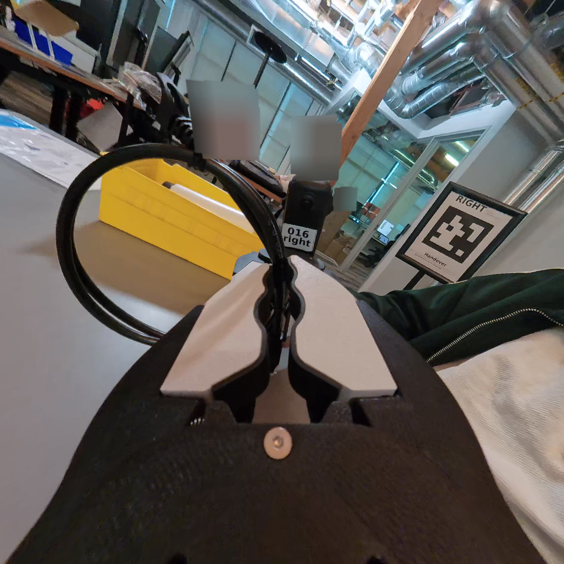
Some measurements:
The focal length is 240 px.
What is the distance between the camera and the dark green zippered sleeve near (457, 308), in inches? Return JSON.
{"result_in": 14.9}

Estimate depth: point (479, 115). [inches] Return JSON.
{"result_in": 109.5}

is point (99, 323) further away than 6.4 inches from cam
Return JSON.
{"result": true}

